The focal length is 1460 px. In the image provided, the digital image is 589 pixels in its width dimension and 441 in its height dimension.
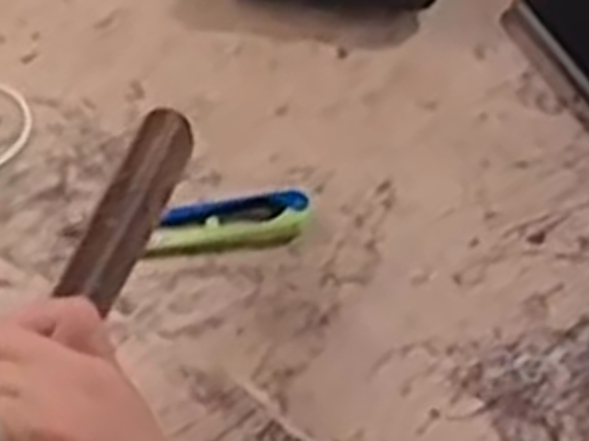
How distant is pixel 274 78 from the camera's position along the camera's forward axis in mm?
669

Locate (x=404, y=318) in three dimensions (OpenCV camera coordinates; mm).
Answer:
(44, 39, 583)

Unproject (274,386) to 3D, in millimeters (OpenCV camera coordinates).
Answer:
(-8, 63, 559)

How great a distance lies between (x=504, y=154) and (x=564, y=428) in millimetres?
139

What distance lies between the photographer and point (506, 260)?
600mm

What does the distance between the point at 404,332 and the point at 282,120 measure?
12.6 cm

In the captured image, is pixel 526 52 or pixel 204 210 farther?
pixel 526 52

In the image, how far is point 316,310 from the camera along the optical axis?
1.919 feet

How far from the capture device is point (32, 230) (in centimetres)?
60.8

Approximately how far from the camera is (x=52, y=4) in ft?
2.28

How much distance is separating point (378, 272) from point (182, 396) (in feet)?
0.35

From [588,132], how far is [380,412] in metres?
0.17

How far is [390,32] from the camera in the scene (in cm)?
68.2

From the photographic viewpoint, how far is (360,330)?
0.58 m

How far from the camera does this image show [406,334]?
0.58m

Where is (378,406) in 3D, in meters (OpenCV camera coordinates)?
(0.032, 0.070, 0.557)

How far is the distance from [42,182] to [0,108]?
0.05m

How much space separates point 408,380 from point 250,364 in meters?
0.06

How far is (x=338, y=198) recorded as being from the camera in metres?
0.62
